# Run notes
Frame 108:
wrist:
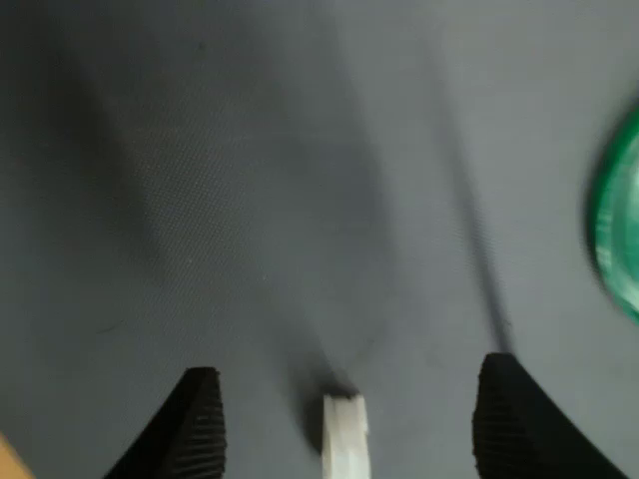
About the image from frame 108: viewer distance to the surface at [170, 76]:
13 centimeters
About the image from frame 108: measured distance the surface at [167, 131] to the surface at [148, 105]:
5 centimeters
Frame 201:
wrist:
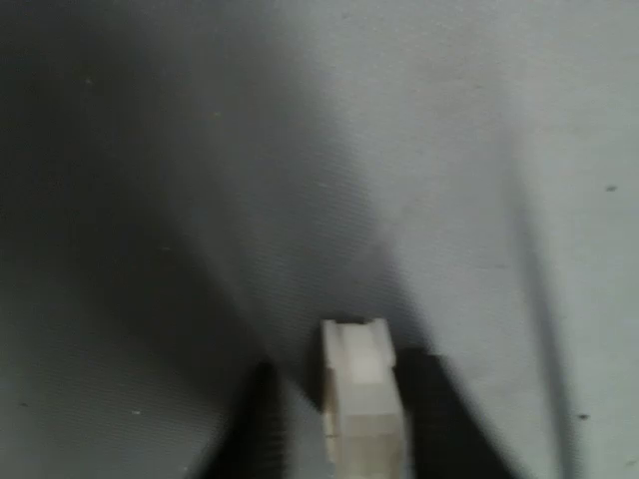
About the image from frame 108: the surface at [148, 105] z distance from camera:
13 centimeters
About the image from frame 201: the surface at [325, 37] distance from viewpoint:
10 centimeters
